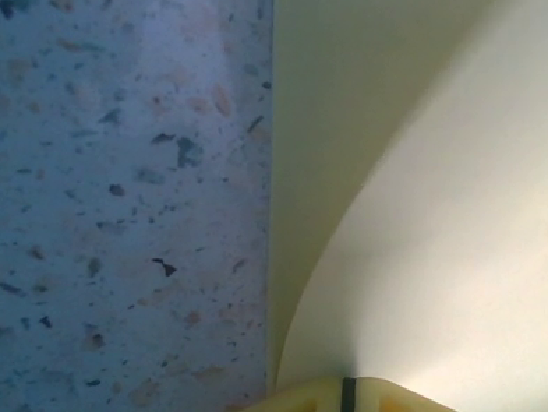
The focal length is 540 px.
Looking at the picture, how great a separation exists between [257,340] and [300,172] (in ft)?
0.086

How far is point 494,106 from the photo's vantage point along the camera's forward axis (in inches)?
3.14

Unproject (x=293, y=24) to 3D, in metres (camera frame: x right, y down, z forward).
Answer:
(0.002, -0.022, 0.067)

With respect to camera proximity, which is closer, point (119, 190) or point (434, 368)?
point (119, 190)

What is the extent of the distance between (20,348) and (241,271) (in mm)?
28

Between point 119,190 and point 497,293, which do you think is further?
point 497,293

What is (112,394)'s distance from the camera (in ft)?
0.246

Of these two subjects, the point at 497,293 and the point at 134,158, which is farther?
the point at 497,293

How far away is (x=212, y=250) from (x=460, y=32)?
0.150 feet

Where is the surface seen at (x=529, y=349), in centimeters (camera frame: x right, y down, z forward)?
(5.5, 3.1, 11.0)

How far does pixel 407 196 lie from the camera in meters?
0.081

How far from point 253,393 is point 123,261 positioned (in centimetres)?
3.1

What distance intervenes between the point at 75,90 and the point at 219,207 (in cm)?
2.2

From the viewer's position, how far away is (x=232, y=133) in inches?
2.70

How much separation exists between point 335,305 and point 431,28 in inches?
1.70

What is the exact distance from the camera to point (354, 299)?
0.085 m

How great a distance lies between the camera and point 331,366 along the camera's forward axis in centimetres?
8.9

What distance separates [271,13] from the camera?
65 mm

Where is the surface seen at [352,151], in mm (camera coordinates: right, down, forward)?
(11, -8, 75)

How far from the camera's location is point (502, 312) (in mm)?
102

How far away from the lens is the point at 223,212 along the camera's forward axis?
0.236ft
